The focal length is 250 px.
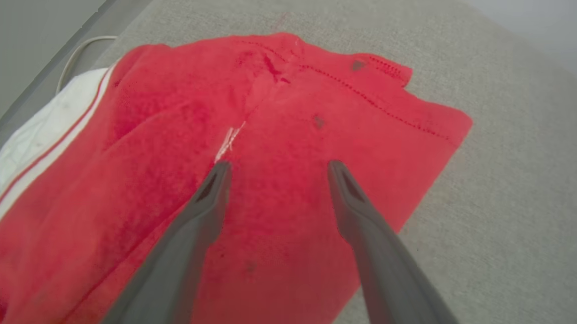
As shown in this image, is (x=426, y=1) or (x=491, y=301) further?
(x=426, y=1)

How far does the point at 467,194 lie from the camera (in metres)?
0.20

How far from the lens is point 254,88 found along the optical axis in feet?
0.52

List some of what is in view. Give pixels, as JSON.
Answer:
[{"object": "small white logo", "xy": [229, 142]}, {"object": "white sleeve", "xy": [34, 125]}]

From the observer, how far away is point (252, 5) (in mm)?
223

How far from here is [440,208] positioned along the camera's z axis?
188 mm

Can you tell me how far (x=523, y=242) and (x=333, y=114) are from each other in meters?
0.19

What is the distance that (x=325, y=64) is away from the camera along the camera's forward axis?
16.9 cm

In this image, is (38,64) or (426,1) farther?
(38,64)

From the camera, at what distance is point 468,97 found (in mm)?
229

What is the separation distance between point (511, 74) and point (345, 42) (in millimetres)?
192

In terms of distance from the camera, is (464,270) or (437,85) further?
(437,85)

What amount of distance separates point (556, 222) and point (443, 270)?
132 mm

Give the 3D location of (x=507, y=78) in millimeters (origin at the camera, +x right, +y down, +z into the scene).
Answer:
(237, -90, 252)

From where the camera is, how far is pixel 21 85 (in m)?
0.42

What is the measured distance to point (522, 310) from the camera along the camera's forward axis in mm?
179

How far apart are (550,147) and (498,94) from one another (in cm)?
7.4

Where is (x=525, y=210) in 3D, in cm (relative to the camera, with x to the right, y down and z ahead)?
(20.2, 4.2, 20.3)
